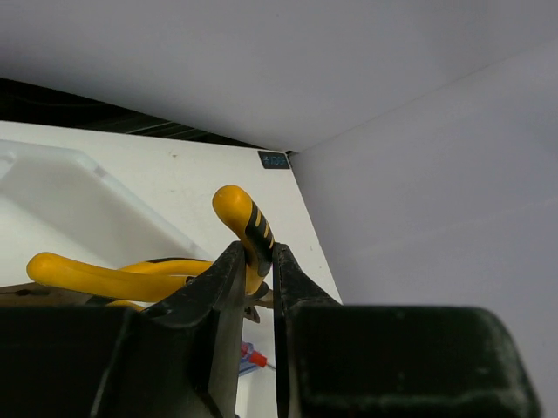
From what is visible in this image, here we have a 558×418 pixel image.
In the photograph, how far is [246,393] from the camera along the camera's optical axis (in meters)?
0.366

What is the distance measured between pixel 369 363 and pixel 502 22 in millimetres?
566

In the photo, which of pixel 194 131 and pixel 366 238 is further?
pixel 366 238

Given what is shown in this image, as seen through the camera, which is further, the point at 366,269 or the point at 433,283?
the point at 366,269

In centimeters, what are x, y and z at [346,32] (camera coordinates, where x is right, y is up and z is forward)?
(7.7, 18.8, 35.5)

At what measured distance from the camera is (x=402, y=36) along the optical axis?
39.8 centimetres

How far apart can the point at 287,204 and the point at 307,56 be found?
0.285m

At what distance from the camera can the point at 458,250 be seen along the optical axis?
62.8 centimetres

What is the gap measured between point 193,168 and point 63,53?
0.190 m

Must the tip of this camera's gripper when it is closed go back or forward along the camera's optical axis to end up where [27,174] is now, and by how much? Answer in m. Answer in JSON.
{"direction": "forward", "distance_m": 0.063}

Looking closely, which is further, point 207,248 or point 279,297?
point 207,248

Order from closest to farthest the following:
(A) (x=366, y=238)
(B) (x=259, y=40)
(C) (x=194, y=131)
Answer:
(B) (x=259, y=40)
(C) (x=194, y=131)
(A) (x=366, y=238)

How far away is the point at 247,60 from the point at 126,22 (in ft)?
0.410

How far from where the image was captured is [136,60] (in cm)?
29.8

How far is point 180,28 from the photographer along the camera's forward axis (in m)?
0.278

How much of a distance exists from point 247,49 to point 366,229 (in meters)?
0.470

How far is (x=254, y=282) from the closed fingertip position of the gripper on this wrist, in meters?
0.016

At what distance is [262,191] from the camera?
555 mm

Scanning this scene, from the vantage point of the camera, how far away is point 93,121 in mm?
341

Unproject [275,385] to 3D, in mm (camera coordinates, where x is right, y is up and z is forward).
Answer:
(3, -205, 402)

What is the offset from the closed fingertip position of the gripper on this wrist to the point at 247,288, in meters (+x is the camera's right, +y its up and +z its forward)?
(-0.006, -0.018, 0.006)

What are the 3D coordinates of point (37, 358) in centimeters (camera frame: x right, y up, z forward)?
(-2.2, -1.4, 3.2)

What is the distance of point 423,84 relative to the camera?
1.860 feet

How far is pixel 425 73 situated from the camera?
0.529m

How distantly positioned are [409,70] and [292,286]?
19.74 inches

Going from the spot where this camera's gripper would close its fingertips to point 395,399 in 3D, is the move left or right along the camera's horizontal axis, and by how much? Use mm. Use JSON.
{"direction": "right", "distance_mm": 16}

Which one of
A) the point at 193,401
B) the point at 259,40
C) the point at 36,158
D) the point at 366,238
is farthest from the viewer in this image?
the point at 366,238
